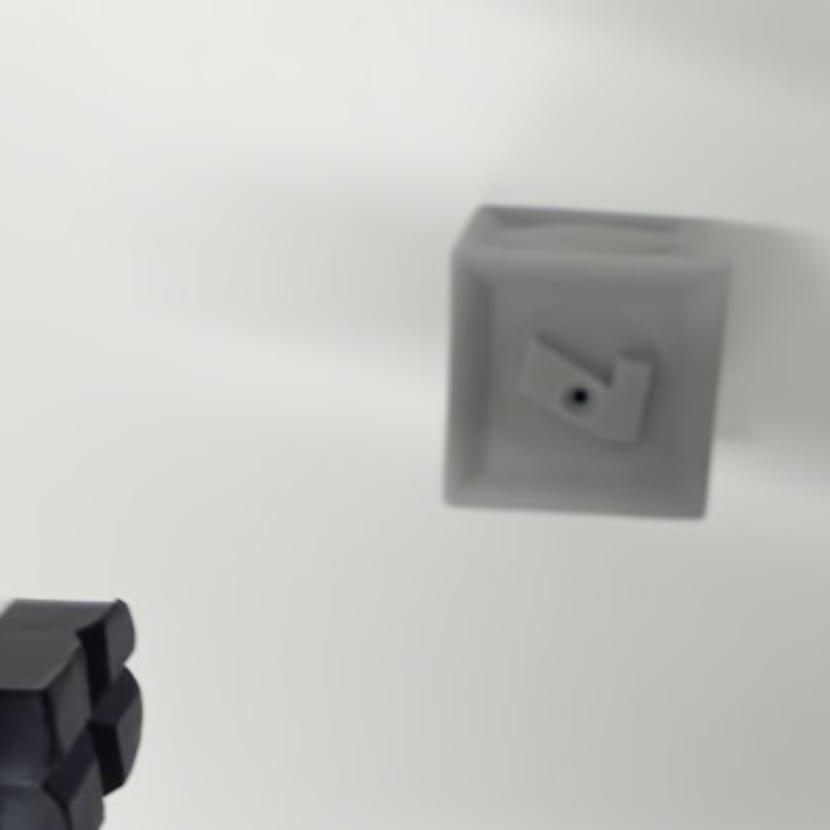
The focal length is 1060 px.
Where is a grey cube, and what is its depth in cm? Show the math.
Location: (587, 340)
Edge pixels: (452, 354), (718, 369)
Size in the image = √((718 - 452)² + (369 - 354)²) = 266 px
True size ≈ 5.2 cm
Depth = focal length × true size / size in the image = 1060 × 5.2 / 266 = 20.7 cm
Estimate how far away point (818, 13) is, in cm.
24.0
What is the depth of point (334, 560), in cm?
28.0
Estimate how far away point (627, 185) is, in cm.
25.2
